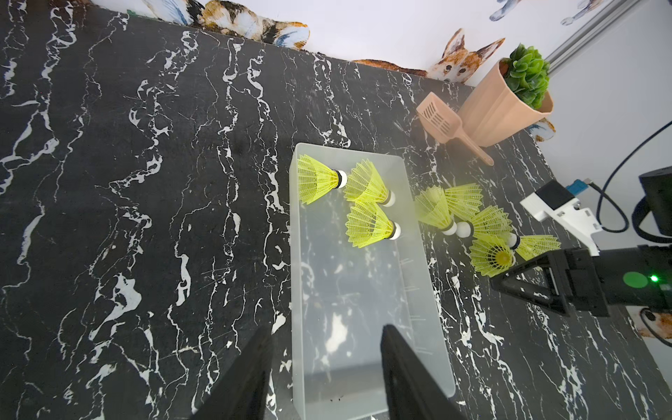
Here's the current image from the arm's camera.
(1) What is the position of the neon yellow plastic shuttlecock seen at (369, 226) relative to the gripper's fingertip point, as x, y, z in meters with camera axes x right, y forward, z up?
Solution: (0.055, 0.219, 0.024)
